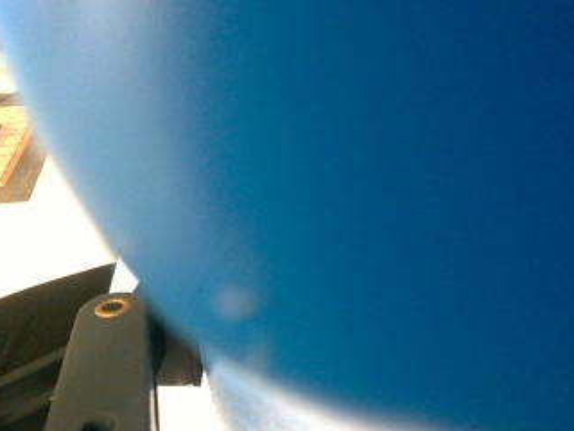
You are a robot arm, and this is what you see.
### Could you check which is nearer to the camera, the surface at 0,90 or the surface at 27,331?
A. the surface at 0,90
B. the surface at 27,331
B.

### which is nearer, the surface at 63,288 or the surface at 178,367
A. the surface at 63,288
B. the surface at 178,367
B.

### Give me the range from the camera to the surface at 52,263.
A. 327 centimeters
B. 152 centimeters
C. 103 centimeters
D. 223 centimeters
C.

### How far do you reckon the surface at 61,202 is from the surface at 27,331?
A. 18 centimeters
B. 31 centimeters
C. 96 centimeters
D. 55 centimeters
C.

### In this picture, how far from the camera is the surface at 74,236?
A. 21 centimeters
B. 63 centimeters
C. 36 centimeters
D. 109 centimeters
D.

